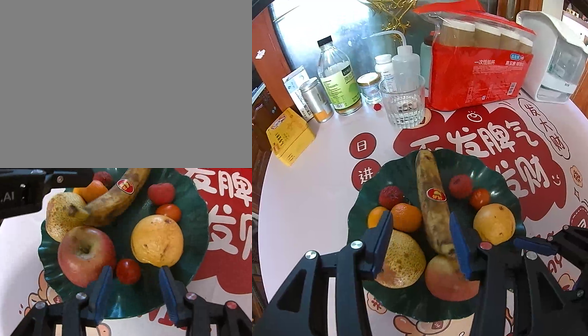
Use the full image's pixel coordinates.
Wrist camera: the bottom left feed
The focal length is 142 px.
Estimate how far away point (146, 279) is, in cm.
15.1
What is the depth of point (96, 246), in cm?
13.0
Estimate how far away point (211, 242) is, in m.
0.163
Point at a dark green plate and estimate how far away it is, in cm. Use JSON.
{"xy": [195, 203], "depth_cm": 16.5}
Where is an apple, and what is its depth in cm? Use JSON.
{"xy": [86, 256], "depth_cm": 12.5}
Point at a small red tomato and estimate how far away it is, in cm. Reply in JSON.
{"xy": [128, 271], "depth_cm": 14.2}
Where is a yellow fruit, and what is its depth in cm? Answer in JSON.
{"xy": [157, 244], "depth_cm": 12.2}
